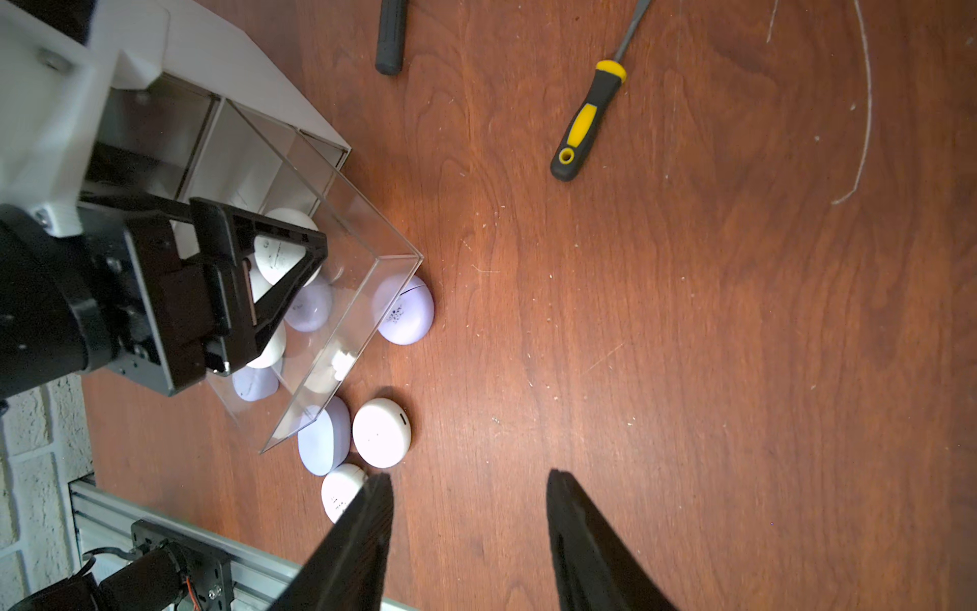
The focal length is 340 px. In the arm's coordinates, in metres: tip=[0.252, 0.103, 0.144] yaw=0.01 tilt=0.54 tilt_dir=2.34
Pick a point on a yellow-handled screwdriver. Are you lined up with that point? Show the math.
Yellow-handled screwdriver: at (608, 79)
Spot straight below the gripper: (556, 368)
Gap right in the picture: about 0.026 m
Gap up in the picture: about 0.154 m
Picture right, in the arm's axes = (cos(yaw), sin(yaw)) = (cos(0.01), sin(0.01)) = (1.000, 0.010)
Picture up, in the arm's axes = (-sin(yaw), cos(yaw)) = (-0.010, 1.000)
Move = gap right * picture right + gap up * picture up = 0.026 * (1.000, 0.010) + 0.154 * (-0.010, 1.000) = (0.024, 0.154) m
Goal = tip + move = (0.252, 0.103) + (0.024, 0.154) = (0.276, 0.257) m
Length of the move = sqrt(0.024^2 + 0.154^2) = 0.156 m
Lined up (within 0.02 m)? 0.156 >= 0.02, so no
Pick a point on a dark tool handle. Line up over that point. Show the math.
Dark tool handle: at (392, 36)
Spot straight below the gripper: (556, 368)
Gap right in the picture: about -0.117 m
Gap up in the picture: about 0.208 m
Picture right, in the arm's axes = (cos(yaw), sin(yaw)) = (cos(0.01), sin(0.01)) = (1.000, 0.010)
Picture up, in the arm's axes = (-sin(yaw), cos(yaw)) = (-0.010, 1.000)
Move = gap right * picture right + gap up * picture up = -0.117 * (1.000, 0.010) + 0.208 * (-0.010, 1.000) = (-0.119, 0.207) m
Goal = tip + move = (0.252, 0.103) + (-0.119, 0.207) = (0.133, 0.310) m
Length of the move = sqrt((-0.119)^2 + 0.207^2) = 0.239 m
Lined up already (within 0.02 m)? 0.239 >= 0.02, so no
